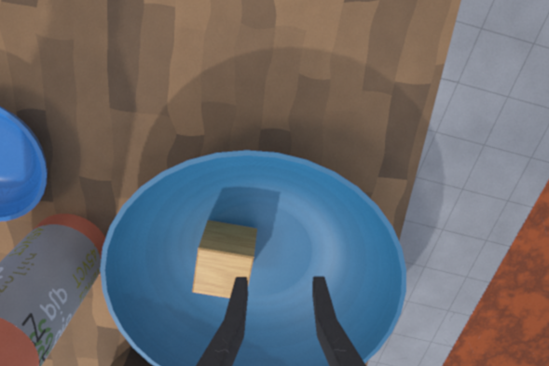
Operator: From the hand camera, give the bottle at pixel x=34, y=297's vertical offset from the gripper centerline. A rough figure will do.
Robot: 5 centimetres down.
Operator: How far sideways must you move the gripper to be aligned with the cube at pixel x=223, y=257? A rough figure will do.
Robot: 4 centimetres to the left.
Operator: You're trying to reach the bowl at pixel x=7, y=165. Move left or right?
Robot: Left.
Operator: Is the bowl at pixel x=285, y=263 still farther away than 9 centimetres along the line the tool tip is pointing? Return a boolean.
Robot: True
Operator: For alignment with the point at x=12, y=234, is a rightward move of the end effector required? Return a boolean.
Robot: False
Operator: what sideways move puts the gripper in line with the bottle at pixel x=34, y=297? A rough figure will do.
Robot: 14 centimetres to the left.
